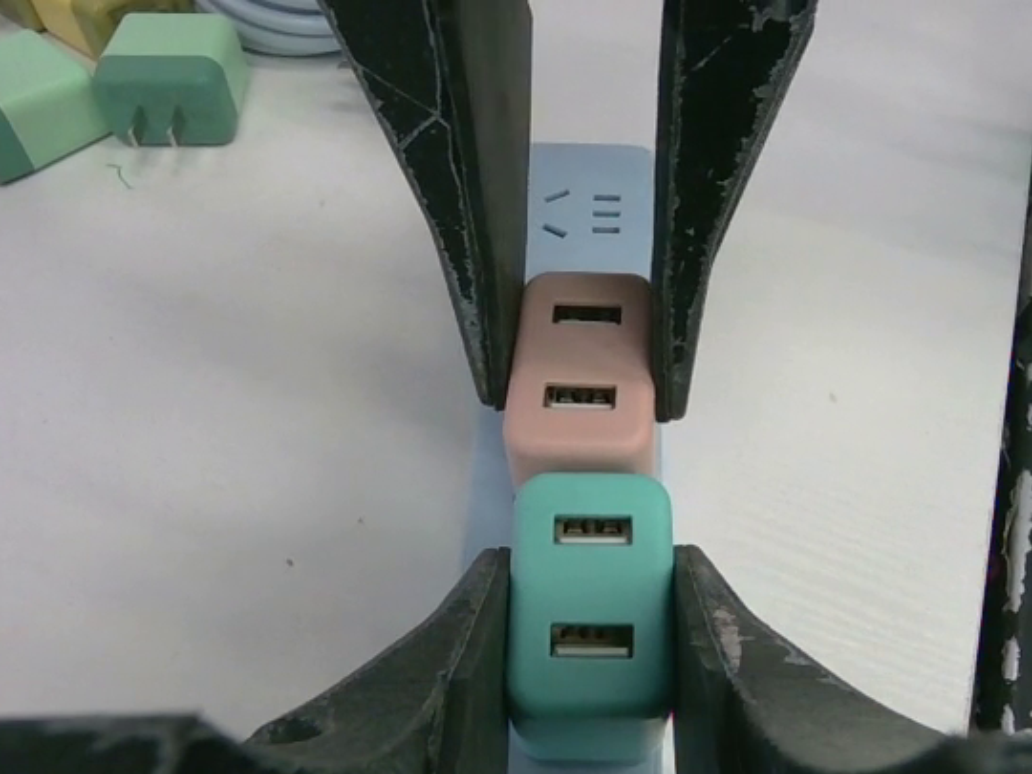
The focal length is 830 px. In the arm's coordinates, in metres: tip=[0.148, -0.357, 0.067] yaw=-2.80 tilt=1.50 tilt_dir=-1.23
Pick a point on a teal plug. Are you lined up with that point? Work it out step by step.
Teal plug: at (591, 559)
Going straight down, the gripper lands at: (596, 564)
Offset right in the image ≈ -0.001 m
Offset up in the image ≈ -0.010 m
Image right, in the arm's axes = (cos(yaw), sin(yaw)) = (cos(-2.80), sin(-2.80)) = (-0.942, -0.335)
Image up, in the arm's axes = (-sin(yaw), cos(yaw)) = (0.335, -0.942)
Move = offset right · image right + offset up · image up = -0.001 · (-0.942, -0.335) + (-0.010) · (0.335, -0.942) = (-0.002, 0.010) m
Goal = tip + move = (0.148, -0.357) + (-0.002, 0.010) = (0.146, -0.347) m
Length of the move = √((-0.002)² + 0.010²) = 0.010 m
Lined up (within 0.02 m)? 0.010 < 0.02, so yes
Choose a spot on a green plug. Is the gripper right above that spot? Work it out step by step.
Green plug: at (0, 94)
Going straight down, the gripper lands at: (596, 564)
Offset right in the image ≈ -0.192 m
Offset up in the image ≈ 0.181 m
Image right, in the arm's axes = (cos(yaw), sin(yaw)) = (cos(-2.80), sin(-2.80)) = (-0.942, -0.335)
Image up, in the arm's axes = (-sin(yaw), cos(yaw)) = (0.335, -0.942)
Move = offset right · image right + offset up · image up = -0.192 · (-0.942, -0.335) + 0.181 · (0.335, -0.942) = (0.241, -0.106) m
Goal = tip + move = (0.148, -0.357) + (0.241, -0.106) = (0.389, -0.463) m
Length of the move = √(0.241² + (-0.106)²) = 0.263 m
Lined up (within 0.02 m)? 0.263 ≥ 0.02, so no
